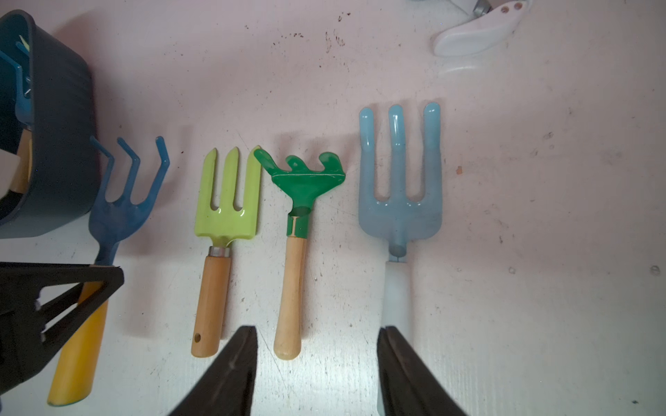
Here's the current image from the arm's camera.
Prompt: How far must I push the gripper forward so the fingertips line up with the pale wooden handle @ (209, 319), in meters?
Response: 0.079

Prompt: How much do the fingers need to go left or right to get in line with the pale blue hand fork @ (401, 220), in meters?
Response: right: 0.061

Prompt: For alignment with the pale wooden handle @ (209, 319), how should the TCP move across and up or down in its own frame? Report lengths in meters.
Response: left: 0.101, down: 0.085

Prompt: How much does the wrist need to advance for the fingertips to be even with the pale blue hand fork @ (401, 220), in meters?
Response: 0.101

